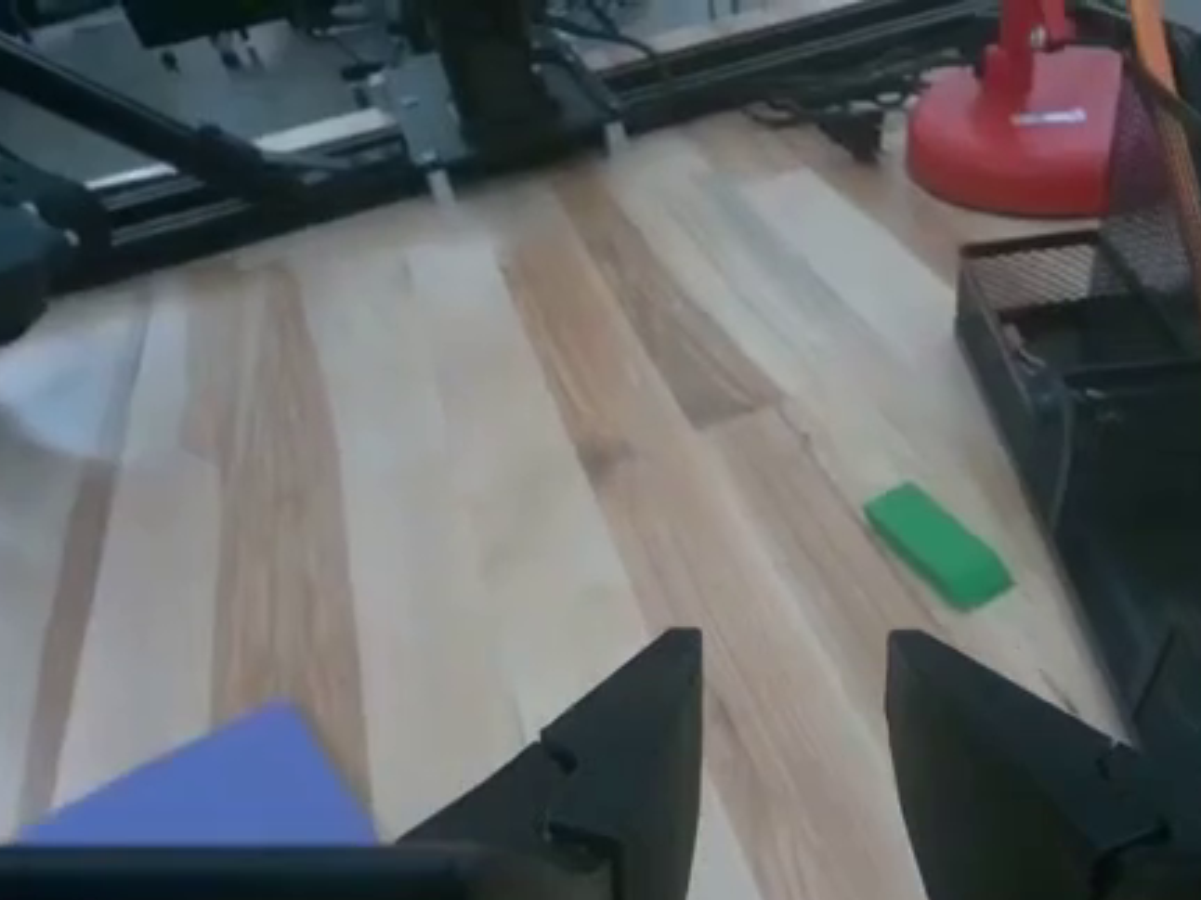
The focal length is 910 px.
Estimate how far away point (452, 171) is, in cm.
51.9
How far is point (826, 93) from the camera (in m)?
0.540
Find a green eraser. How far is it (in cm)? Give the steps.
Pixel: (951, 558)
Edge pixels: (883, 494), (993, 597)
Size in the image = sqrt((993 - 883)**2 + (597 - 494)**2) = 151 px
Actual size ~ 4.9 cm
Distance from the camera = focal length * actual size / size in the image = 910 * 4.9 / 151 = 29.5 cm
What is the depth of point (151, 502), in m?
0.353
